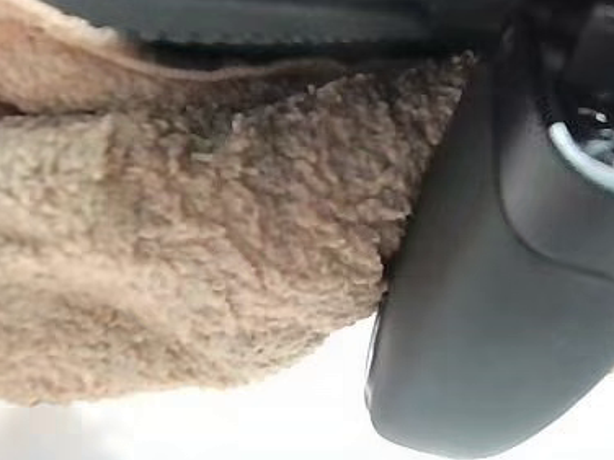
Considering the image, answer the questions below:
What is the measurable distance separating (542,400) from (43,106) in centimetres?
9.3

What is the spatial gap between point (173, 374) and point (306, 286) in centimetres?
3.7

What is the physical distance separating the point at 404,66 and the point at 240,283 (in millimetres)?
42

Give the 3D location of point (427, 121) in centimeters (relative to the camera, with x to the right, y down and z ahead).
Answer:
(1.7, -1.6, 6.9)

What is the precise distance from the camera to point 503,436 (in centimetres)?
7.9

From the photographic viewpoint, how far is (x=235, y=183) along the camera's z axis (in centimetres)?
7.6

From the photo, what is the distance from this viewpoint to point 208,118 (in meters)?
0.08

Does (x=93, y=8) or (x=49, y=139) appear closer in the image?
(x=93, y=8)

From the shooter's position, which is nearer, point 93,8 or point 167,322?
point 93,8

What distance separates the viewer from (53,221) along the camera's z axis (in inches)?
3.31

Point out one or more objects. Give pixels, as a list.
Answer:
- cloth (115,256)

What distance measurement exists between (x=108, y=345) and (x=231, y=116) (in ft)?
0.16

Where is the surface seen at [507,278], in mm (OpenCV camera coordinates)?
(25, 6, 59)

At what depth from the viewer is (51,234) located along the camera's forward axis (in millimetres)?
85

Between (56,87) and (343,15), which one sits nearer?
(343,15)

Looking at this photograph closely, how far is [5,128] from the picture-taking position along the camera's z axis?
0.293 ft

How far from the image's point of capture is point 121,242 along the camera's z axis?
0.08m

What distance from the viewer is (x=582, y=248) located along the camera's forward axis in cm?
5.1
